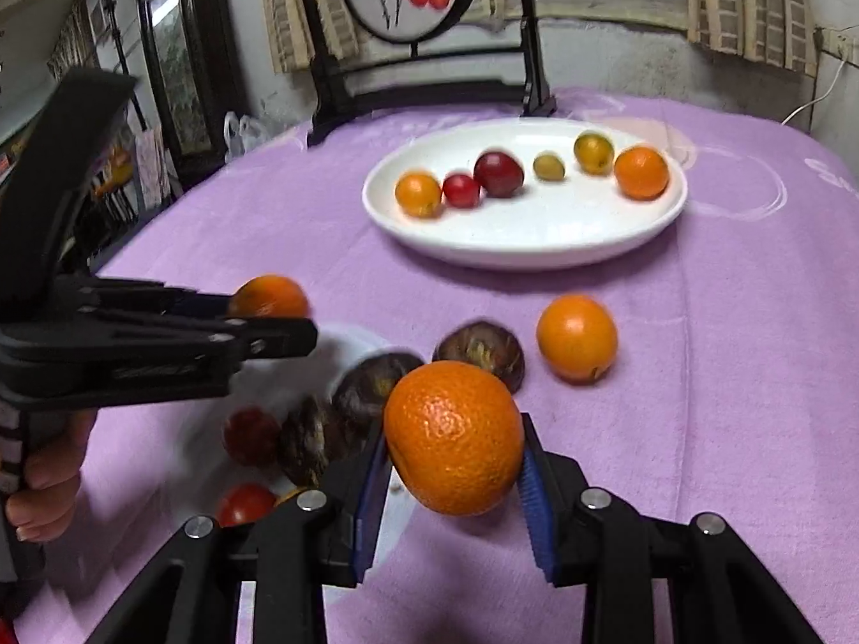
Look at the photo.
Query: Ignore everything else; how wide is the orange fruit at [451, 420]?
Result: 1.4 inches
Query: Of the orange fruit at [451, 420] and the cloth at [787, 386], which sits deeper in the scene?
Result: the cloth
